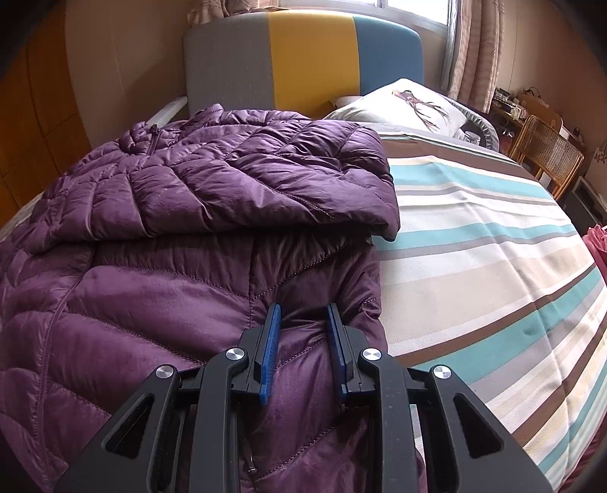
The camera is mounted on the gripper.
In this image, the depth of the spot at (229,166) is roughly 16.5 centimeters.
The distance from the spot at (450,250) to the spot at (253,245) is 15.1 centimeters.
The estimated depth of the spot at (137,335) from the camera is 9.7 centimeters.
